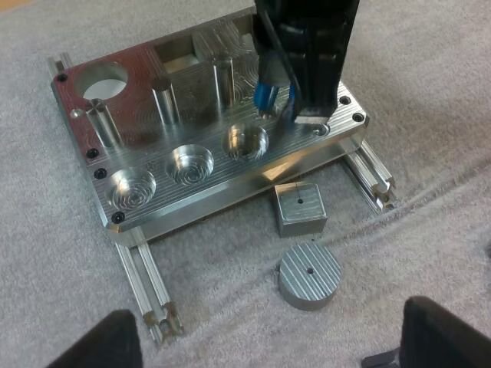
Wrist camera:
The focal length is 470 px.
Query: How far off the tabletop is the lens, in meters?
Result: 0.39 meters
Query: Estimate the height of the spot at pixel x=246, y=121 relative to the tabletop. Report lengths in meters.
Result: 0.06 meters
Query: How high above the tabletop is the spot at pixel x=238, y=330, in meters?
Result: 0.00 meters
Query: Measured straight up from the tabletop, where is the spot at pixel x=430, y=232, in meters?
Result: 0.00 meters
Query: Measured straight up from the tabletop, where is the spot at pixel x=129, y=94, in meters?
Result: 0.06 meters
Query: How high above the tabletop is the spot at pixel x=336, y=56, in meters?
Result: 0.20 meters
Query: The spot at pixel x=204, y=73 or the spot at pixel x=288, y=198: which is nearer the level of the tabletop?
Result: the spot at pixel x=288, y=198
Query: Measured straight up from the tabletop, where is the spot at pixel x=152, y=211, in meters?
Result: 0.06 meters
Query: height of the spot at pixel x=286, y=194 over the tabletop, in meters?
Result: 0.03 meters
